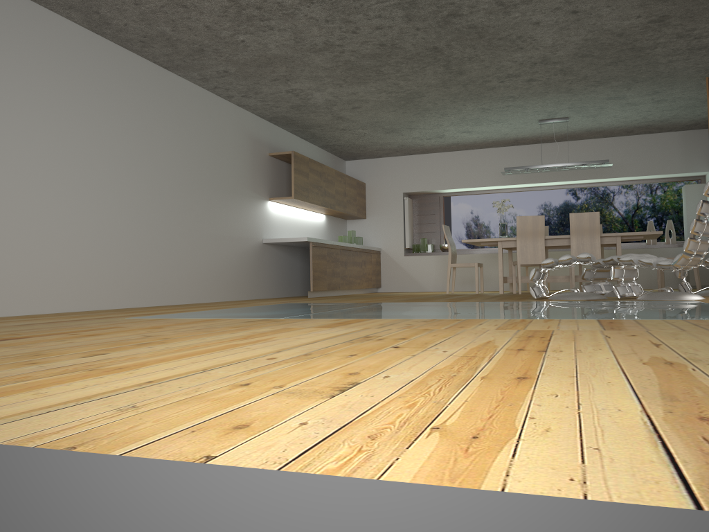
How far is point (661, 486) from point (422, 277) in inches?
405

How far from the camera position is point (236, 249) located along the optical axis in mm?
7595

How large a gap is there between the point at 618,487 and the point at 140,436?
61 centimetres

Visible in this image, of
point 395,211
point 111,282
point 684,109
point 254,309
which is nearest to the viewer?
point 254,309

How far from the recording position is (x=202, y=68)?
6.38 metres

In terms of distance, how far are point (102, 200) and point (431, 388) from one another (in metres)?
4.95

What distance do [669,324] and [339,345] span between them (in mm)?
1510

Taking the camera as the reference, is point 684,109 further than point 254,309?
Yes

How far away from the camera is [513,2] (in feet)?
16.4

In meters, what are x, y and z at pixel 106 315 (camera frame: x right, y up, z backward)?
(-1.76, -0.48, -4.37)

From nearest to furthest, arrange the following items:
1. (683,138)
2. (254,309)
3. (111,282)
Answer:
(254,309)
(111,282)
(683,138)

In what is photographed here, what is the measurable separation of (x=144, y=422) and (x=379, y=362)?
29.2 inches

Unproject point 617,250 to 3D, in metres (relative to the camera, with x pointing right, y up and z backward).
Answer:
(3.36, -0.04, -7.83)

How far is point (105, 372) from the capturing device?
1.49 meters

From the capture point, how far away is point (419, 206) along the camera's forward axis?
1130cm

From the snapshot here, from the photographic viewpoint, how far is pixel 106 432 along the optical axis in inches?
34.5

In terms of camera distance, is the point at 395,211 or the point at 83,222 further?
the point at 395,211

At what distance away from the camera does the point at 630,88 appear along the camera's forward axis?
24.1ft

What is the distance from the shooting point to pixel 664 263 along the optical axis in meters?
5.21

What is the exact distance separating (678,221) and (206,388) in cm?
1032

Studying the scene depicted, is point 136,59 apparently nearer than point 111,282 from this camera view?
No

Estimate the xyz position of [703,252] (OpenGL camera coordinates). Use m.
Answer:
(3.02, -0.04, -5.31)

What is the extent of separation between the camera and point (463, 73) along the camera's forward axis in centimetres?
668
